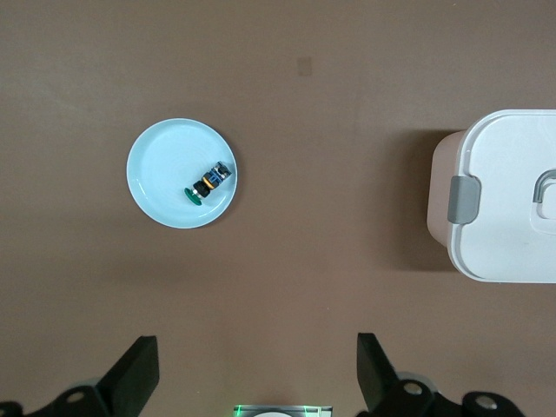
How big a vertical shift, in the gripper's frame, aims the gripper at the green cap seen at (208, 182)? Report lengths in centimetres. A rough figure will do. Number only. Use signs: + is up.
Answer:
+8
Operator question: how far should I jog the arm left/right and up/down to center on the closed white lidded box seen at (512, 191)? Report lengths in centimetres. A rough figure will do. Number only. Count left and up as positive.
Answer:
[-32, +6]
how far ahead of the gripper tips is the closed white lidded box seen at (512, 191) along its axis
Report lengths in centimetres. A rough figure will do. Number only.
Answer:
29
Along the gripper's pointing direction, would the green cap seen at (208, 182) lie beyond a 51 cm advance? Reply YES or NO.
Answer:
NO
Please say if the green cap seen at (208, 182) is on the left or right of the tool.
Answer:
left
